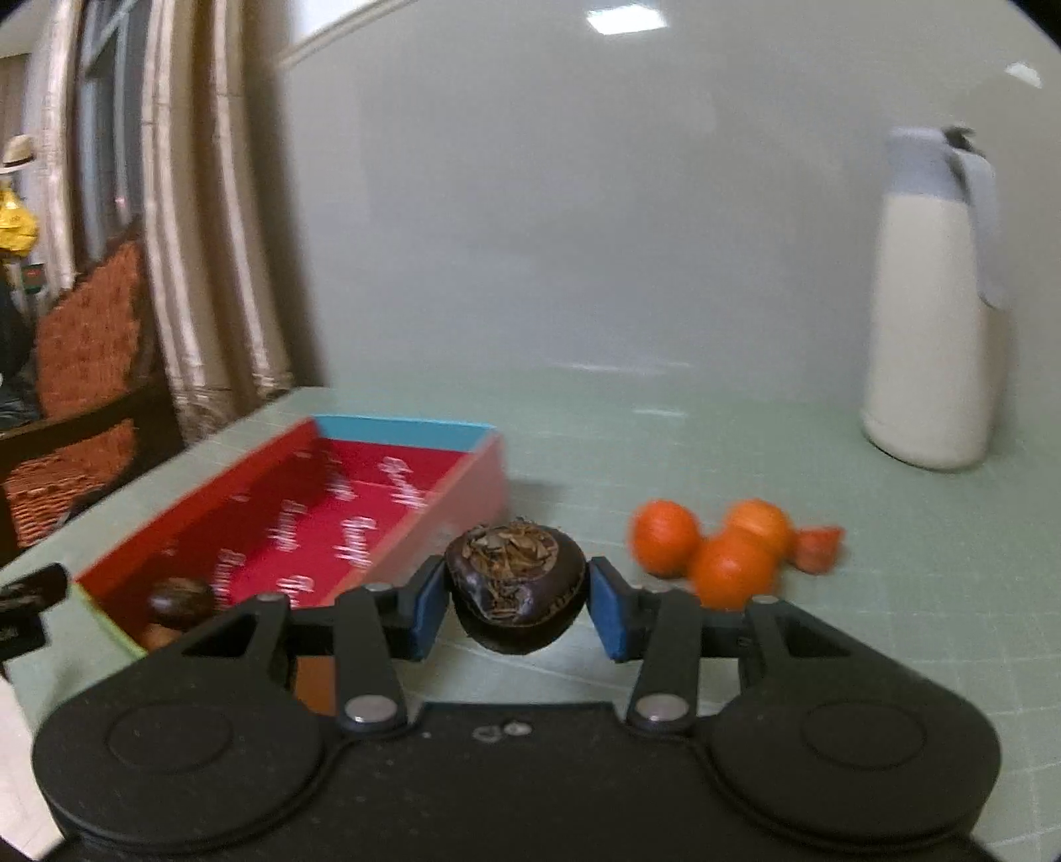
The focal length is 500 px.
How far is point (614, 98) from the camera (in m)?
0.399
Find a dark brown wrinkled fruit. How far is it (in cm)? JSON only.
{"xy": [517, 579], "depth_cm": 11.4}
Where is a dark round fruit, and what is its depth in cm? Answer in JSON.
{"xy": [182, 603], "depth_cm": 21.9}
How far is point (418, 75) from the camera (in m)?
0.468
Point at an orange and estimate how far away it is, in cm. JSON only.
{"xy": [664, 531], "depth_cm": 23.8}
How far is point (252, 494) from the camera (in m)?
0.315
